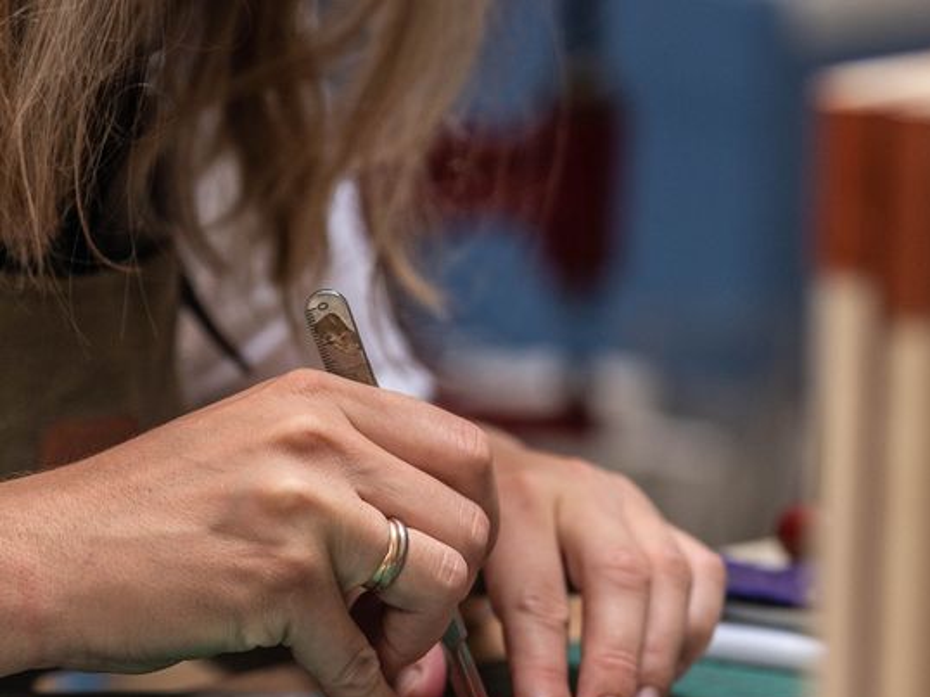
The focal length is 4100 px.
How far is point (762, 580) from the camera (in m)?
1.28
